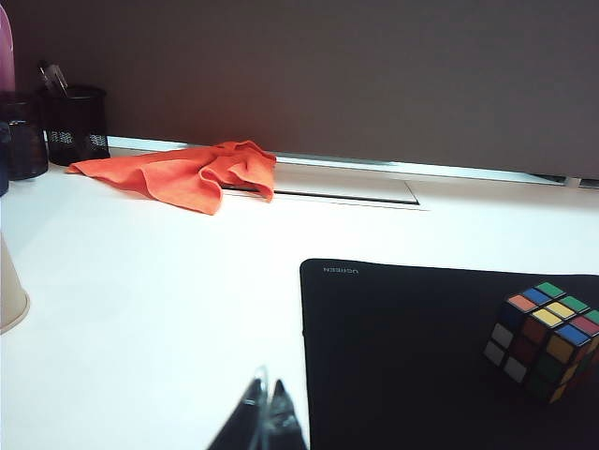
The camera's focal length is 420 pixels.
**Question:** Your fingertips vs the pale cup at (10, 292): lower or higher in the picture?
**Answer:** lower

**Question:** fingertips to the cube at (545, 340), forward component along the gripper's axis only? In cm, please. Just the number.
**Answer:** 15.7

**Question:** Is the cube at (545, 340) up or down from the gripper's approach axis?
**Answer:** down

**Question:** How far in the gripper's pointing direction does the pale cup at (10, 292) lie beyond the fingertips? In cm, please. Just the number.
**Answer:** 18.3

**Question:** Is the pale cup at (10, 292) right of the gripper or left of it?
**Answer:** left

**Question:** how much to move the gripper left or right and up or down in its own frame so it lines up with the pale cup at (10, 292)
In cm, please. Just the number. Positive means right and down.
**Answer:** [-21.0, 11.4]

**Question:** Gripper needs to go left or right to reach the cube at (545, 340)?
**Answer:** right

